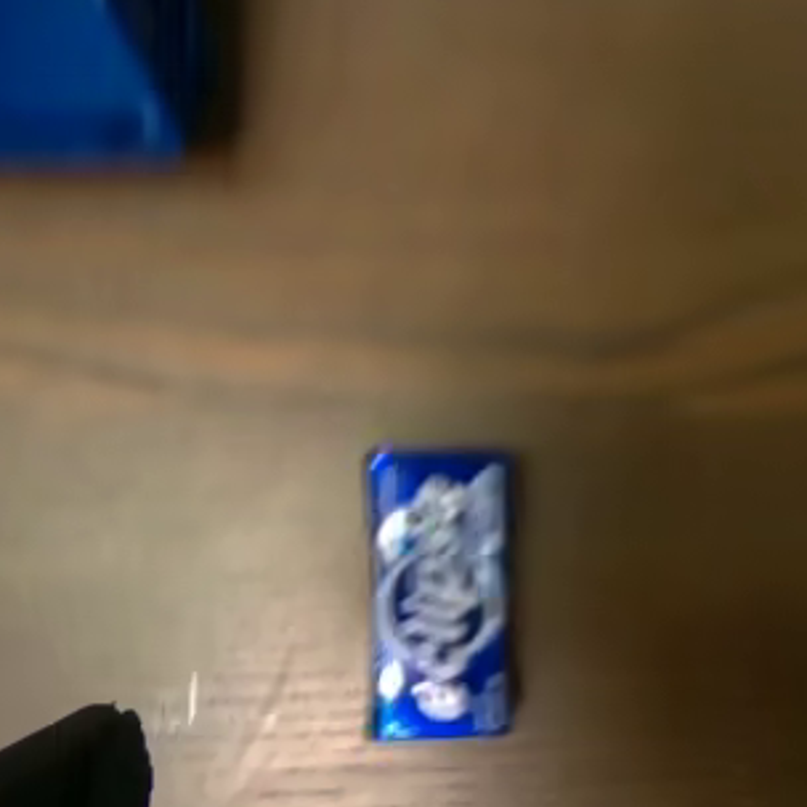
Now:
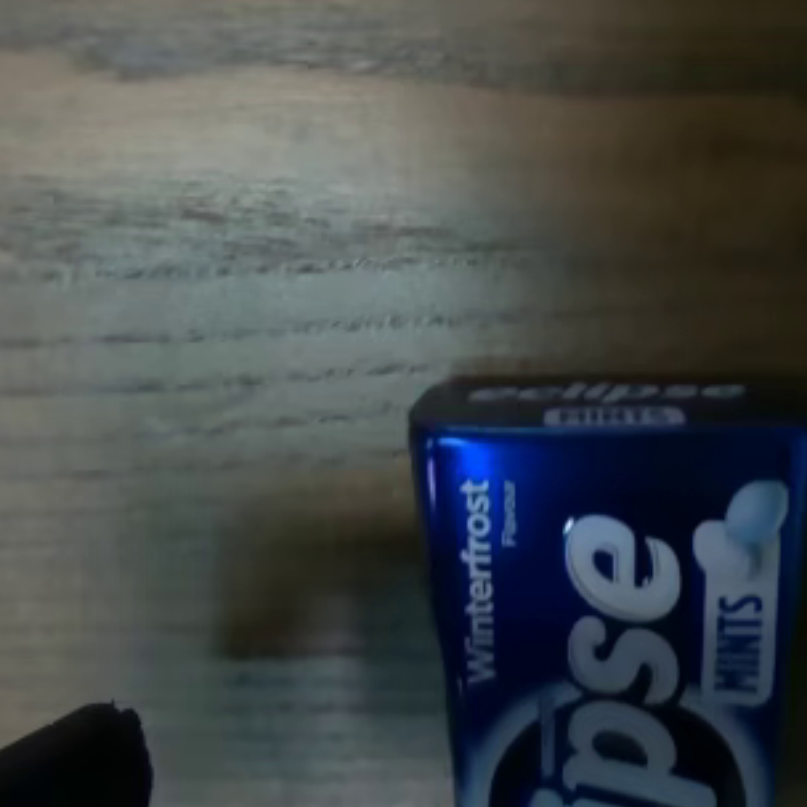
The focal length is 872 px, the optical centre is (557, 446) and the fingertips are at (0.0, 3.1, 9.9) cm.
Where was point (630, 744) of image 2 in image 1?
[441, 575]
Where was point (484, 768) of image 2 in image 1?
[385, 586]
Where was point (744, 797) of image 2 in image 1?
[492, 597]
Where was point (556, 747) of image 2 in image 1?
[412, 578]
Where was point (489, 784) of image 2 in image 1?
[386, 594]
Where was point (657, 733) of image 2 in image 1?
[452, 570]
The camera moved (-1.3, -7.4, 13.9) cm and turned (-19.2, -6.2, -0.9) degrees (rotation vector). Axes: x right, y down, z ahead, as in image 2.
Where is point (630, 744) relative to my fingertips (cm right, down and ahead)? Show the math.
Same point in image 1: (441, 575)
Lens distortion: small
With the camera's turn undone = (441, 575) rotated by (19.2, 6.2, 0.9) degrees = (537, 279)
Shift in y = 279 − 744 = -465 px
Pixels from centre = 279 − 446 = -167 px
Depth = (focal length × move down − pixels from centre × move ahead) ÷ shift = (872 × (-7.4) − (-167) × 13.9) ÷ (-465) = (-6452.8 − (-2321.3)) ÷ (-465) = -4131.5 ÷ (-465) = 8.9 cm
Right of the camera = (x − centre x) × depth ÷ focal length = (630 − 557) × 8.9 ÷ 872 = 0.7 cm
Down from the camera = (y − centre y) × depth ÷ focal length = (744 − 446) × 8.9 ÷ 872 = 3.0 cm
Offset = (right, down, depth) − fingertips = (0.7, 3.0, 8.9) − (0.0, 3.1, 9.9) = (0.7, -0.1, -1.0) cm
Is that point where the fingertips would close? yes
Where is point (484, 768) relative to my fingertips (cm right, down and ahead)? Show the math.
Same point in image 1: (385, 586)
Lens distortion: small
With the camera's turn undone = (385, 586) rotated by (19.2, 6.2, 0.9) degrees = (482, 289)
Shift in y = 289 − 768 = -479 px
Pixels from centre = 289 − 446 = -157 px
Depth = (focal length × move down − pixels from centre × move ahead) ÷ shift = (872 × (-7.4) − (-157) × 13.9) ÷ (-479) = (-6452.8 − (-2182.3)) ÷ (-479) = -4270.5 ÷ (-479) = 8.9 cm
Right of the camera = (x − centre x) × depth ÷ focal length = (484 − 557) × 8.9 ÷ 872 = -0.7 cm
Down from the camera = (y − centre y) × depth ÷ focal length = (768 − 446) × 8.9 ÷ 872 = 3.3 cm
Offset = (right, down, depth) − fingertips = (-0.7, 3.3, 8.9) − (0.0, 3.1, 9.9) = (-0.7, 0.2, -1.0) cm
Is that point where the fingertips would close? yes
